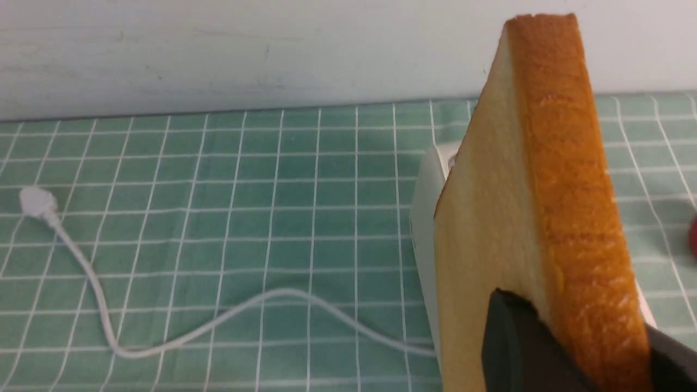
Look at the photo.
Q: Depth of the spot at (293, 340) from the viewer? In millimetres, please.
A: 469mm
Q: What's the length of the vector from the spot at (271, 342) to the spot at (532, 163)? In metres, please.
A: 0.411m
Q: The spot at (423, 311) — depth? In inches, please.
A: 19.1in
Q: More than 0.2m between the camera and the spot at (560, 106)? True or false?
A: false
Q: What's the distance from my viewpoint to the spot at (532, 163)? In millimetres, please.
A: 97mm
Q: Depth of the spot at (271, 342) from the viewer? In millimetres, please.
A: 467mm
